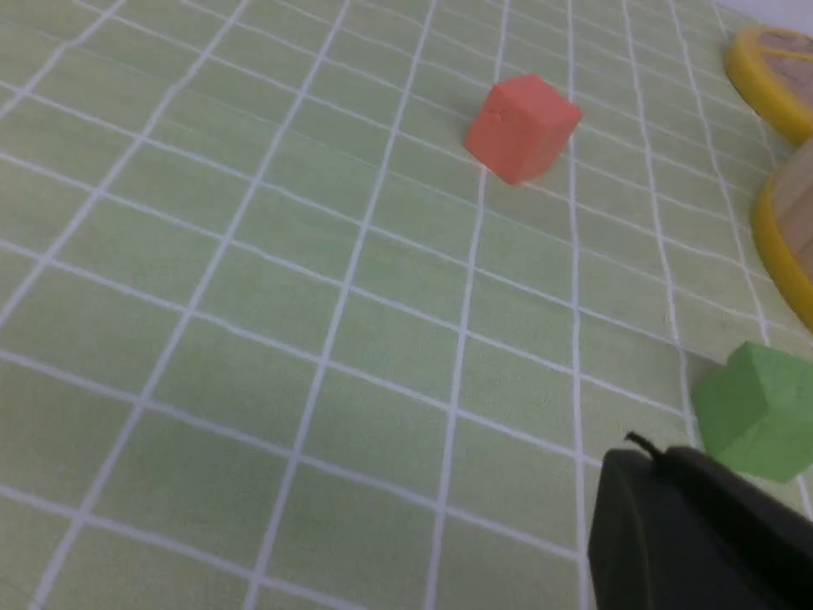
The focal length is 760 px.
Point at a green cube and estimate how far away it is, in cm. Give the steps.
Location: (769, 413)
Opposite edges: (727, 359), (805, 468)
Size in pixels = sqrt((805 - 727)**2 + (468 - 359)**2) = 134 px
Physical size ~ 4.9 cm
Distance from the camera = focal length * physical size / size in pixels = 760 * 4.9 / 134 = 27.8 cm
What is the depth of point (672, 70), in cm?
53.1
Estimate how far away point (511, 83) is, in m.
0.360
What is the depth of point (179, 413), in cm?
22.9
